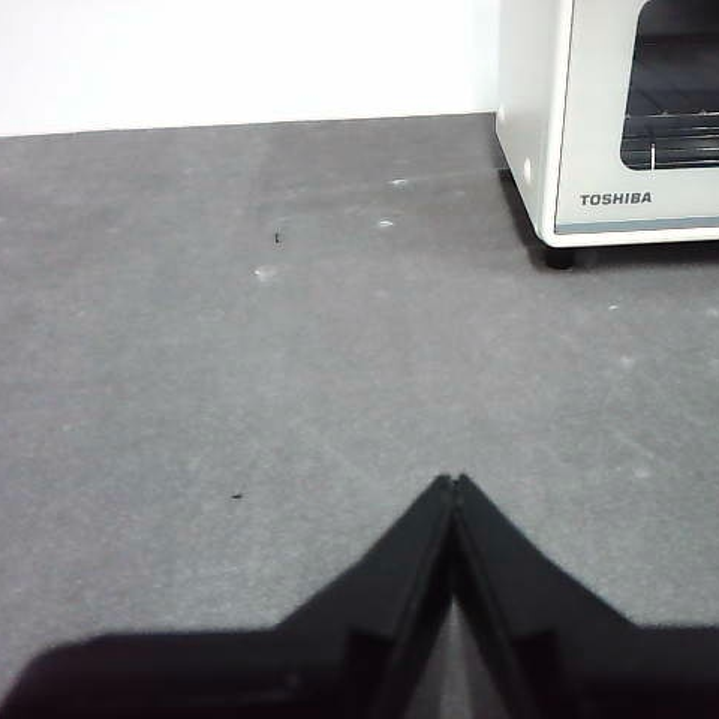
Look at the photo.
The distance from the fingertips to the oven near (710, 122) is 0.319m.
